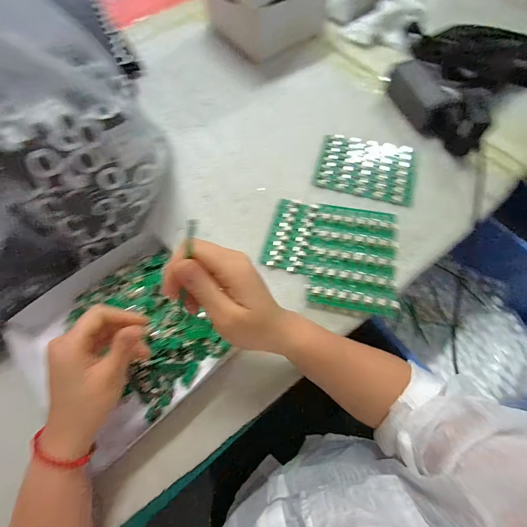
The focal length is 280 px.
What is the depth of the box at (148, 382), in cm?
35.3
